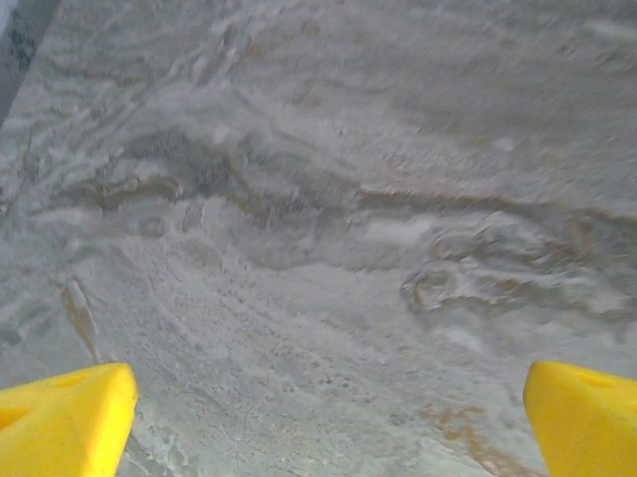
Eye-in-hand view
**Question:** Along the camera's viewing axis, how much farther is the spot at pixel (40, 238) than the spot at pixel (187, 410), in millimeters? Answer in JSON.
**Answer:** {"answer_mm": 56}

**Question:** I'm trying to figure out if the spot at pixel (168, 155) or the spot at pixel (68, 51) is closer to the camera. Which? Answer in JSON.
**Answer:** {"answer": "spot at pixel (168, 155)"}

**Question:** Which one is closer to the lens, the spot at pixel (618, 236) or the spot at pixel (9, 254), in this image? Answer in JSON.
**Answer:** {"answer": "spot at pixel (618, 236)"}

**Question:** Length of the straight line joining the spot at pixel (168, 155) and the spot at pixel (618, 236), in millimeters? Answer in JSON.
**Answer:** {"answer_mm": 266}

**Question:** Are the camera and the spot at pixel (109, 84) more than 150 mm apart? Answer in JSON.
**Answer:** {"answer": true}

